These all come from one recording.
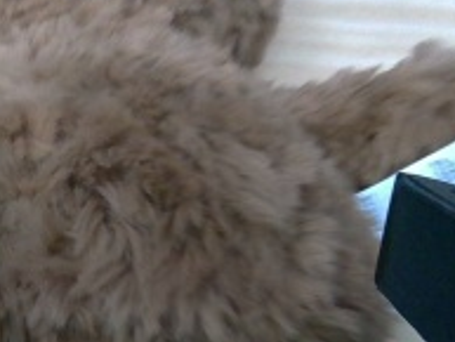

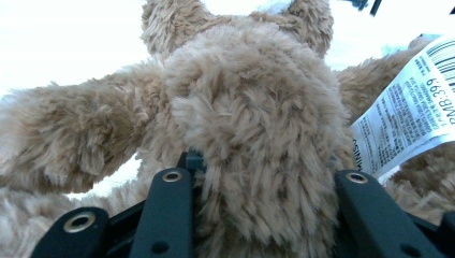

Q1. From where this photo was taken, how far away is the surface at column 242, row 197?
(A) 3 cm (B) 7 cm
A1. B

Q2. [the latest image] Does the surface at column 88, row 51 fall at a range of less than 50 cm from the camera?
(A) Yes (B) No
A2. A

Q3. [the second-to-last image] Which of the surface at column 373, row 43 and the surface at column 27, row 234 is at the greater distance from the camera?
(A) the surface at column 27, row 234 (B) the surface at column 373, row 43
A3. B

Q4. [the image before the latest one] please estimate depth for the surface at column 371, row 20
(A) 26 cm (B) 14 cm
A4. A

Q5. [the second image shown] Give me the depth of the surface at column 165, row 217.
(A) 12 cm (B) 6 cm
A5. B

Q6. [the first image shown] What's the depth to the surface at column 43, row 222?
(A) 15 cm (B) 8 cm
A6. B

